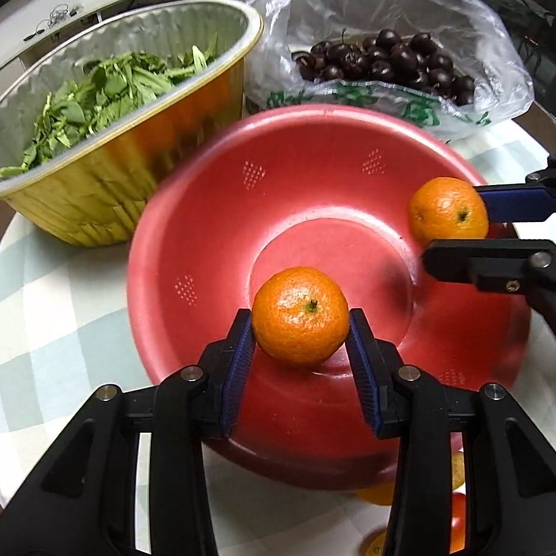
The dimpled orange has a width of 37 mm.
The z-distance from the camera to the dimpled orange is 98 mm.
